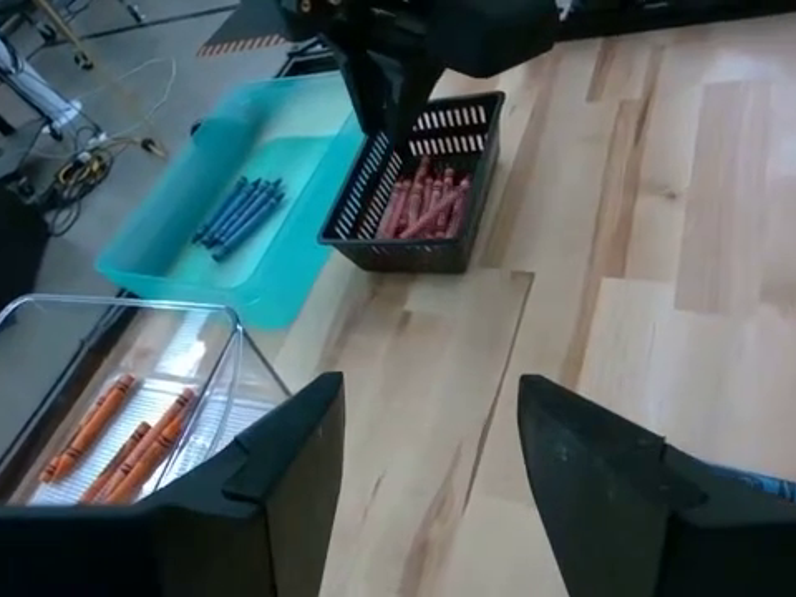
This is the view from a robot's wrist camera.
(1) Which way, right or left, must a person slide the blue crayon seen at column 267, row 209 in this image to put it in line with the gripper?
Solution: right
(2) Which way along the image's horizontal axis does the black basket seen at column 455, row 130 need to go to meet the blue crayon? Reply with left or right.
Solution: left
